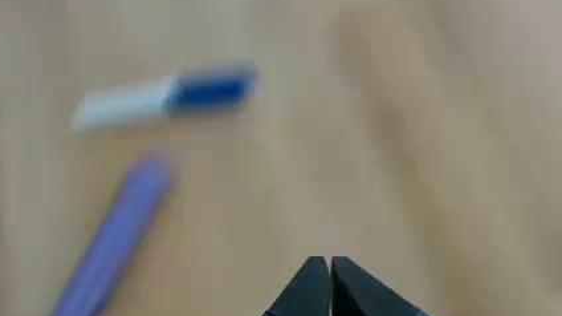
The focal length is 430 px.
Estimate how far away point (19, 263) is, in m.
0.198
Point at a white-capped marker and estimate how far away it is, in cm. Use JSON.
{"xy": [207, 89], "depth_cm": 21.5}
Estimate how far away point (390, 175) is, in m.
0.192
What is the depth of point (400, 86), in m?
0.205
